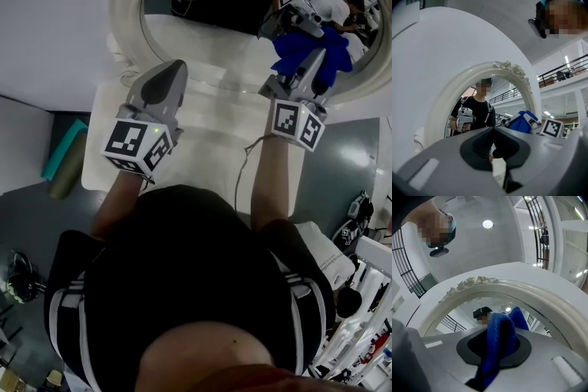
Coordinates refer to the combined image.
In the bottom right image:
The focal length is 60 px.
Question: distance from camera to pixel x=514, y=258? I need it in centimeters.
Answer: 334.7 cm.

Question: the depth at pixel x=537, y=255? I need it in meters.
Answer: 1.831 m.

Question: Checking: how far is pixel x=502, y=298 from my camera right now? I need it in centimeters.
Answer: 19.5 cm.

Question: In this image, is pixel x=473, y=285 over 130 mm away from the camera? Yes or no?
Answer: Yes.

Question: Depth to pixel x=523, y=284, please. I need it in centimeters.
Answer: 13.9 cm.

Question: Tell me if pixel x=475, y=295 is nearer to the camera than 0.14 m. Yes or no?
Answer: No.

